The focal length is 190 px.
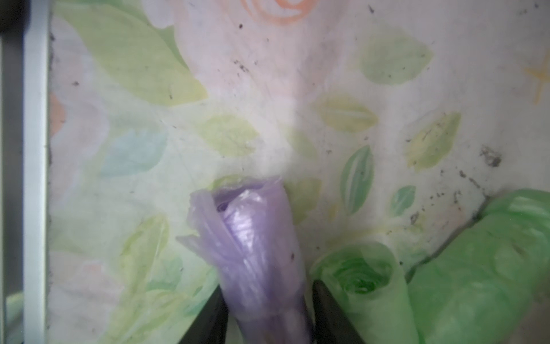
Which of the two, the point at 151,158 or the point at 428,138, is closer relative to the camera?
the point at 151,158

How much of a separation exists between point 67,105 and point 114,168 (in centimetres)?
3.2

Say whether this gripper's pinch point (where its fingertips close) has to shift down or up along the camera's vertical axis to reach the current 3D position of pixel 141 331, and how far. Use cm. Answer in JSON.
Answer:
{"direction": "down", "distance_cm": 2.2}

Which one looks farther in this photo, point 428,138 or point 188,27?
point 428,138

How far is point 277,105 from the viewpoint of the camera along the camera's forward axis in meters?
0.100

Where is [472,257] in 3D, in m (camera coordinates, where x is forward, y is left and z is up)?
(0.099, -0.104, -0.037)

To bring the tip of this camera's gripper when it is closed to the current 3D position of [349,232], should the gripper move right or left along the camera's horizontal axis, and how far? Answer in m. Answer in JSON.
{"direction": "right", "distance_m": 0.045}

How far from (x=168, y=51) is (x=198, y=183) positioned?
0.060 m

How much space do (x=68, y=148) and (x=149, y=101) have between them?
41mm

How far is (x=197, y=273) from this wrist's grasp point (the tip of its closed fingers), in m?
0.039

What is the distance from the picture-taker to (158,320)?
0.100 metres

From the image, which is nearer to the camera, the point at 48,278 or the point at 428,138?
the point at 48,278

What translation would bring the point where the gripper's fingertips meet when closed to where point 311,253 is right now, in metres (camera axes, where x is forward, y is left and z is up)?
(0.013, -0.022, 0.012)

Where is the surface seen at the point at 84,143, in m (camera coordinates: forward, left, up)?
(0.089, 0.086, 0.016)

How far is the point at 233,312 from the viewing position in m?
0.081

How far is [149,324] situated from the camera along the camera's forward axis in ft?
0.325

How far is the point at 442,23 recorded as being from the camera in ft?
0.359

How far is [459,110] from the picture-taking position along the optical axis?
116 mm

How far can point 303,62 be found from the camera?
0.329 feet

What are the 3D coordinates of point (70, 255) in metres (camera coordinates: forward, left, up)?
(0.092, 0.096, -0.034)

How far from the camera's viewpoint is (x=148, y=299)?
9.8 centimetres

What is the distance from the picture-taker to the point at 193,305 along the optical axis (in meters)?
0.102

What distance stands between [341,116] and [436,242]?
0.096 metres

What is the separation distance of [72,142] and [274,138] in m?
0.094
